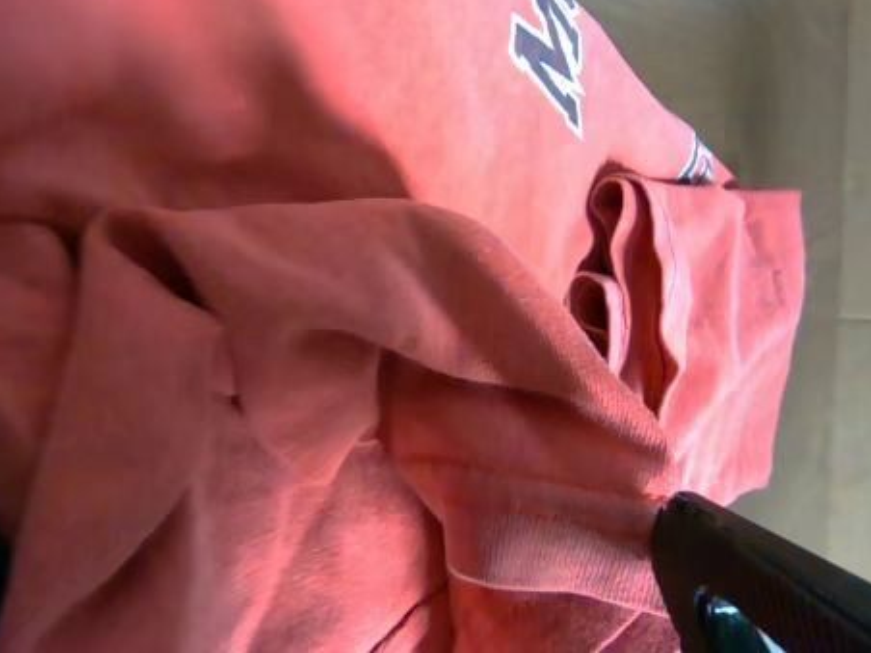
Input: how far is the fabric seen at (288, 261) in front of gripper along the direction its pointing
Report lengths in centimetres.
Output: Roughly 2.1 centimetres ahead of the tips.
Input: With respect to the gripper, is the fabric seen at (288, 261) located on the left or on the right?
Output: Easy: left.
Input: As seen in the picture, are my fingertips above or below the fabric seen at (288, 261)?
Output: The fingertips appear below the fabric seen at (288, 261) in the picture.
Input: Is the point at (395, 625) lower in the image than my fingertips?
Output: Yes.
